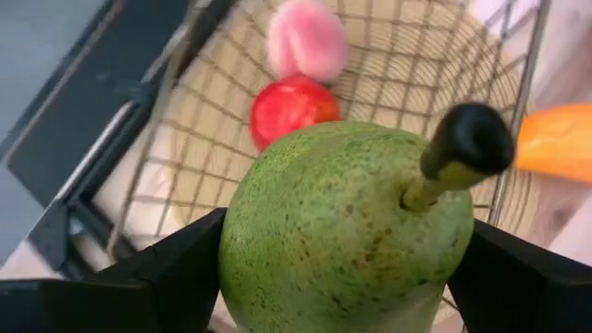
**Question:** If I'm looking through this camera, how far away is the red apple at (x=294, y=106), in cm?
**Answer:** approximately 25.1cm

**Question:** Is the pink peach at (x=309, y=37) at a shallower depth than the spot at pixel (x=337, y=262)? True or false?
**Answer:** false

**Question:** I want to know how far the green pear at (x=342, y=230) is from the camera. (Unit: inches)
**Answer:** approximately 2.6in

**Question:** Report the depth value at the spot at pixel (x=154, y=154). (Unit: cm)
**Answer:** approximately 34.9cm

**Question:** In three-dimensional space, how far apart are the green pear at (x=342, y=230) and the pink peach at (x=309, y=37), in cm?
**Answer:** approximately 22.0cm

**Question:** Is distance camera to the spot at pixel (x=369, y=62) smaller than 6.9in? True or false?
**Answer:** false

